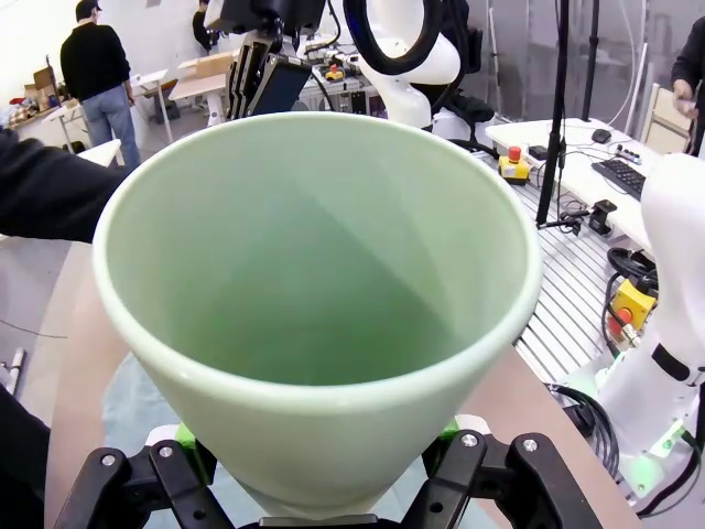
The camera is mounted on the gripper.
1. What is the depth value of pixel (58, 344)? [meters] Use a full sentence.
The camera sees pixel (58, 344) at a depth of 1.80 m.
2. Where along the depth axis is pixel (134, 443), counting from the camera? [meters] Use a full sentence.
The distance from the camera to pixel (134, 443) is 0.38 m.
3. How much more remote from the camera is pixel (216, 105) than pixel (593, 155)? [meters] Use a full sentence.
Pixel (216, 105) is more remote from the camera than pixel (593, 155) by 1.26 m.
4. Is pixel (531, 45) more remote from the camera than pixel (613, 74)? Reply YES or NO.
YES
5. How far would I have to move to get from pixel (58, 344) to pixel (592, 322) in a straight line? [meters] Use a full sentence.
The distance separating pixel (58, 344) and pixel (592, 322) is roughly 2.37 m.
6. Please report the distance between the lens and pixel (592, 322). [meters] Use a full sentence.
Seen from the camera, pixel (592, 322) lies at a depth of 0.64 m.
